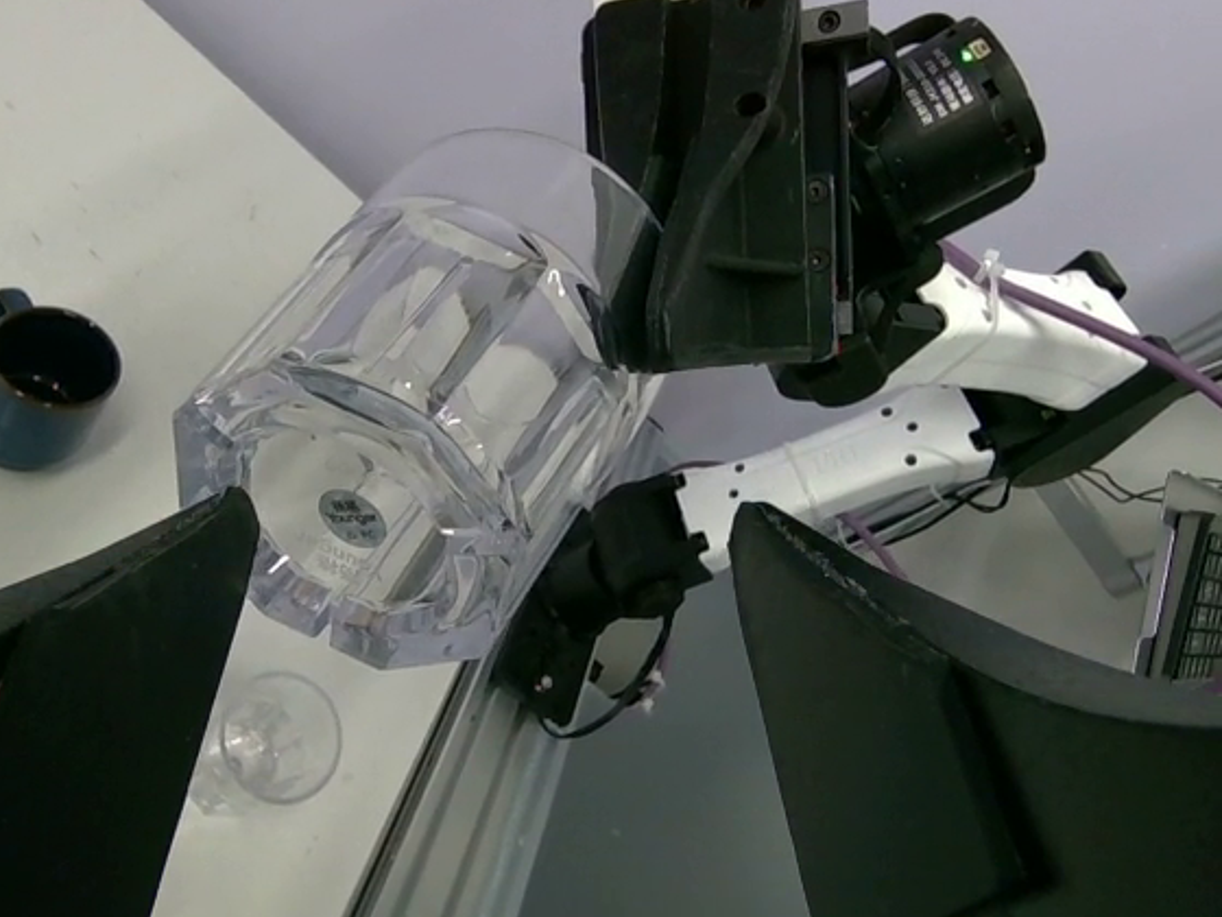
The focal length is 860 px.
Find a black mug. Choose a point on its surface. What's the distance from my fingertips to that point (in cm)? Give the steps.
Where the fingertips would meet: at (486, 515), depth ≈ 14.9 cm
Black mug: at (46, 376), depth ≈ 47.9 cm
Forward = object depth − fingertip depth = 47.9 − 14.9 = 33.0 cm
Right of the fingertips ≈ -26.2 cm
Down from the fingertips ≈ -3.9 cm
Straight-line distance = √(forward² + right² + down²) = √(33.0² + (-26.2)² + (-3.9)²) = 42.3 cm
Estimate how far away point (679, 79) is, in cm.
21.9
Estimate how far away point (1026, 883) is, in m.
0.065
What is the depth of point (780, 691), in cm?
12.1
